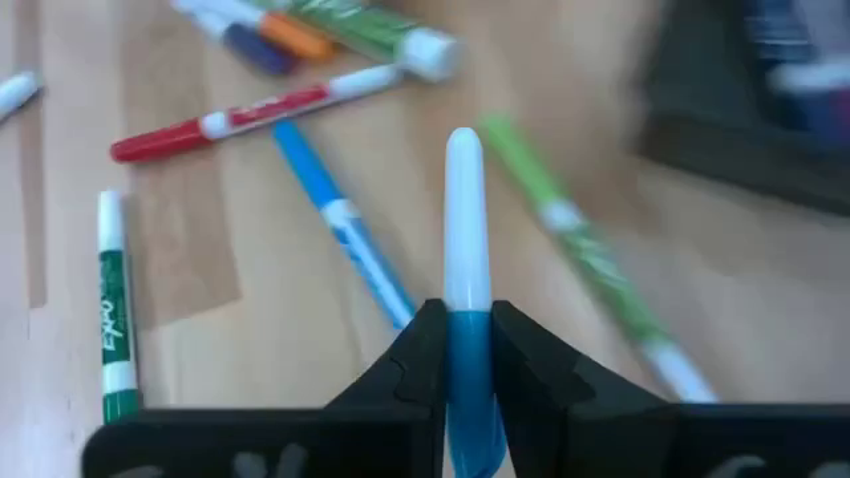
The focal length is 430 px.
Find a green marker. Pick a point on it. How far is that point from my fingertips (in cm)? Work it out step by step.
Where the fingertips would meet: pixel (469, 316), depth ≈ 10.9 cm
Green marker: pixel (562, 218), depth ≈ 15.9 cm
Ahead = object depth - fingertip depth = 15.9 - 10.9 = 5.0 cm
Right of the fingertips ≈ 3.9 cm
Down from the fingertips ≈ -2.8 cm
Straight-line distance = √(ahead² + right² + down²) = √(5.0² + 3.9² + (-2.8)²) = 6.9 cm
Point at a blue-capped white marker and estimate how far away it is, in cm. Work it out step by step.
Position in the image: (476, 432)
Edges: (446, 304), (491, 301)
Size in pixels = √((491 - 446)² + (304 - 301)²) = 45 px
Actual size ≈ 1.0 cm
Depth = focal length × actual size / size in pixels = 430 × 1.0 / 45 = 9.6 cm
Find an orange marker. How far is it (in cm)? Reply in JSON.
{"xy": [282, 28], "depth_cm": 20.0}
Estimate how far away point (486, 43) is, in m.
0.196
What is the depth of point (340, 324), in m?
0.170
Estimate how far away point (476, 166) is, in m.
0.119
